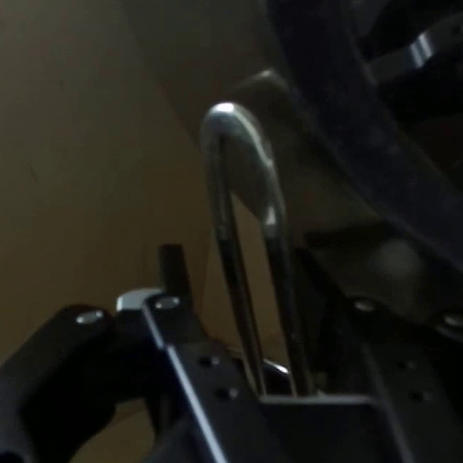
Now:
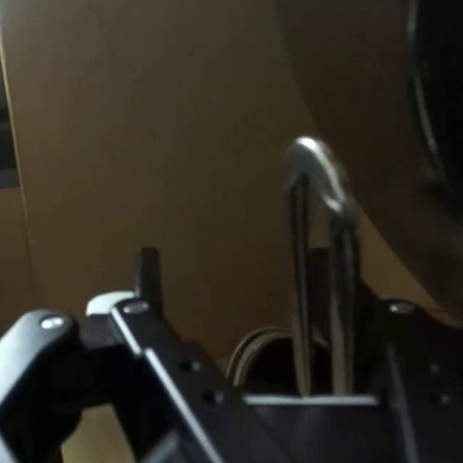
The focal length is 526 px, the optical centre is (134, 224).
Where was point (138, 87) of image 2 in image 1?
[9, 124]
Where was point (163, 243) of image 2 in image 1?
[61, 292]
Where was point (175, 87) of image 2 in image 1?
[48, 120]
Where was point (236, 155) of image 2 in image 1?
[122, 187]
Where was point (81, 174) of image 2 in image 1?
out of view
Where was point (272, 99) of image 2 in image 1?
[147, 126]
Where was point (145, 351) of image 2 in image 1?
on the gripper
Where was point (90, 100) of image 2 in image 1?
out of view
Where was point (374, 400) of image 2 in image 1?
on the gripper
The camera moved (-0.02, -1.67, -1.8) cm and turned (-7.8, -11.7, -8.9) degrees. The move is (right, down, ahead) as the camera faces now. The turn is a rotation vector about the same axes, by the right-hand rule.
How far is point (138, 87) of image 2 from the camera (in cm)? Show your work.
Match in image 1: (9, 124)
Lens distortion: small
Without the rotation = (9, 124) rotated by (7.8, 11.7, 8.9) degrees = (139, 41)
Disparity in y = 41 - 87 = -46 px
Pixels from centre = 41 - 224 = -183 px
Depth = (focal length * move down - pixels from centre * move ahead) / disparity = (526 * (-1.67) - (-183) * (-1.8)) / (-46) = (-878.42 - 329.4) / (-46) = -1207.82 / (-46) = 26.3 cm
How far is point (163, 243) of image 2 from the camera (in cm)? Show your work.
Match in image 1: (61, 292)
Lens distortion: small
Without the rotation = (61, 292) rotated by (7.8, 11.7, 8.9) degrees = (165, 216)
Disparity in y = 216 - 243 = -27 px
Pixels from centre = 216 - 224 = -8 px
Depth = (focal length * move down - pixels from centre * move ahead) / disparity = (526 * (-1.67) - (-8) * (-1.8)) / (-27) = (-878.42 - 14.4) / (-27) = -892.82 / (-27) = 33.1 cm
